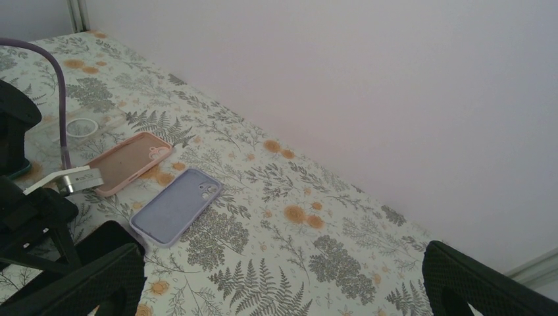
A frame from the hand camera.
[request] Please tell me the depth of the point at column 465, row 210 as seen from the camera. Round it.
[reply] Depth: 53 centimetres.
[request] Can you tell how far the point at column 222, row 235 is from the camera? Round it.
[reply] It's about 46 centimetres away.
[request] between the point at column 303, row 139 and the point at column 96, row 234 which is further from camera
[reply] The point at column 303, row 139 sits farther back.
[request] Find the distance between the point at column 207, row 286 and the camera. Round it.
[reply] Close to 40 centimetres.
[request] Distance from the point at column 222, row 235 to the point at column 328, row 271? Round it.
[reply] Looks like 18 centimetres.
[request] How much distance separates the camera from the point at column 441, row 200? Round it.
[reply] Close to 54 centimetres.
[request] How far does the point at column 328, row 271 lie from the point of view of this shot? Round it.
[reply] Roughly 46 centimetres.
